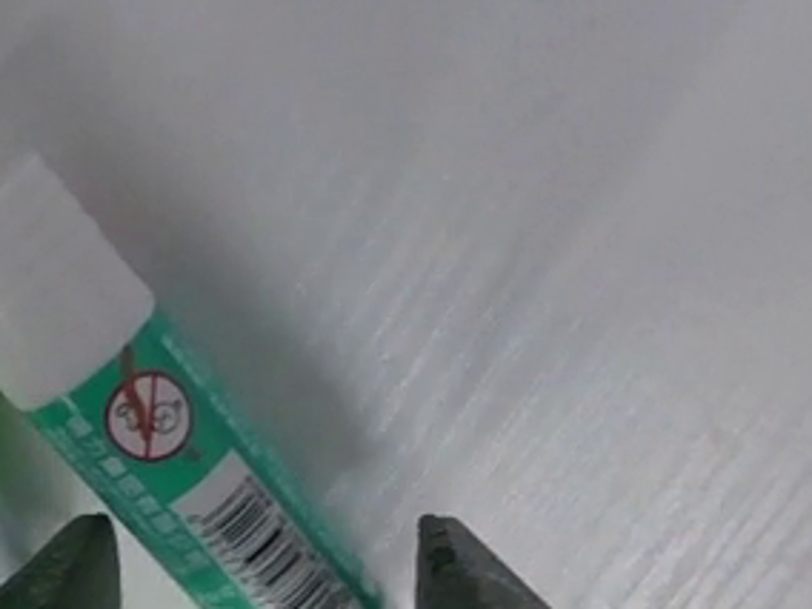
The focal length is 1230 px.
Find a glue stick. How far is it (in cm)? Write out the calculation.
Pixel: (24, 281)
Edge pixels: (115, 513), (236, 413)
Apparent size = √((236 − 115)² + (513 − 413)²) = 157 px
True size ≈ 1.8 cm
Depth = focal length × true size ÷ apparent size = 1230 × 1.8 ÷ 157 = 14.1 cm
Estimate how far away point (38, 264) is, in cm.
13.2
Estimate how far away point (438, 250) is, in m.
0.151
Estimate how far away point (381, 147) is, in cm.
14.6
